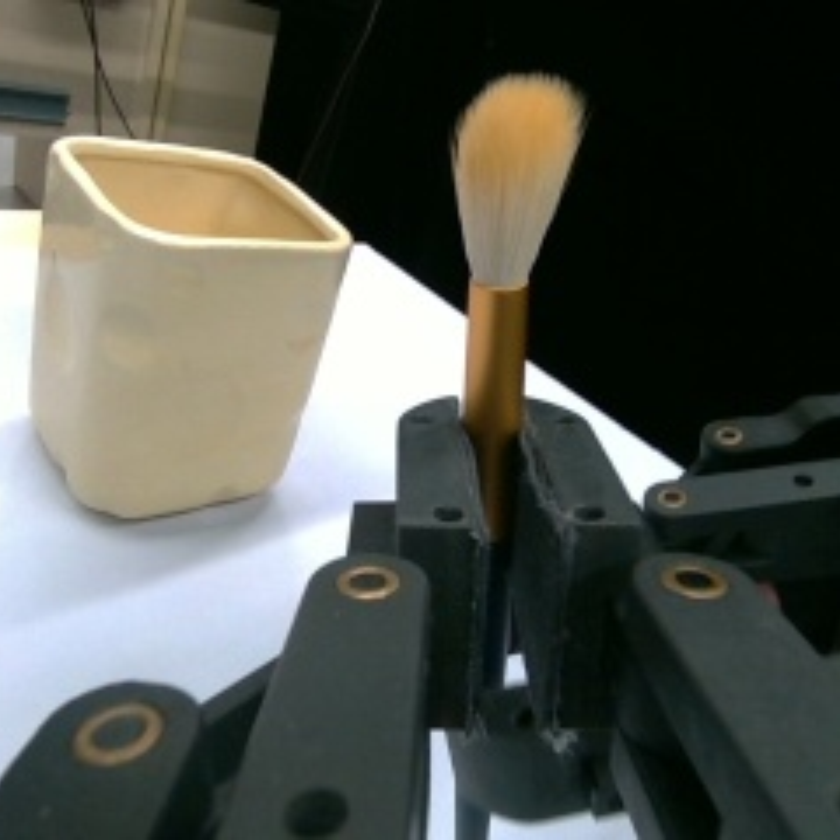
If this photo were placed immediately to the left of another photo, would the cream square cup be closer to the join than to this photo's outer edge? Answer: No
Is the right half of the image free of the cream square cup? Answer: Yes
